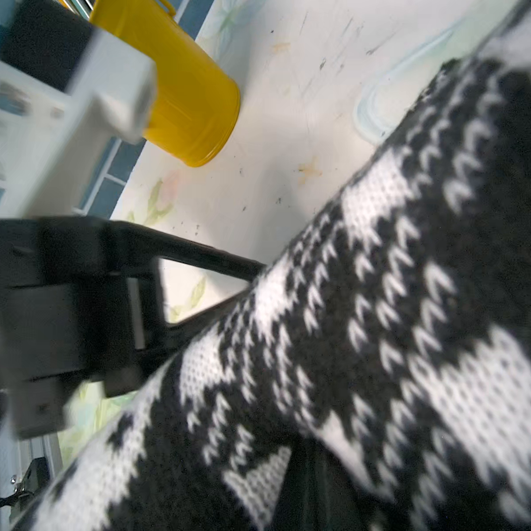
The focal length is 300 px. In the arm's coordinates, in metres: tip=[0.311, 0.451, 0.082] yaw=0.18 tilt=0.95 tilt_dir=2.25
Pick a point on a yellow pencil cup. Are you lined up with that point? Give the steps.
Yellow pencil cup: at (197, 104)
Where the gripper would land if it went straight down: (307, 441)
Offset right in the picture ≈ -0.128 m
Offset up in the picture ≈ 0.223 m
Picture right, in the arm's axes = (cos(yaw), sin(yaw)) = (cos(0.18), sin(0.18)) = (0.984, 0.179)
Picture up, in the arm's axes = (-sin(yaw), cos(yaw)) = (-0.179, 0.984)
Move = offset right × picture right + offset up × picture up = -0.128 × (0.984, 0.179) + 0.223 × (-0.179, 0.984) = (-0.166, 0.197) m
New position = tip + move = (0.311, 0.451) + (-0.166, 0.197) = (0.145, 0.648) m
Distance to move = √((-0.166)² + 0.197²) = 0.258 m
Lined up (within 0.02 m)? 0.258 ≥ 0.02, so no
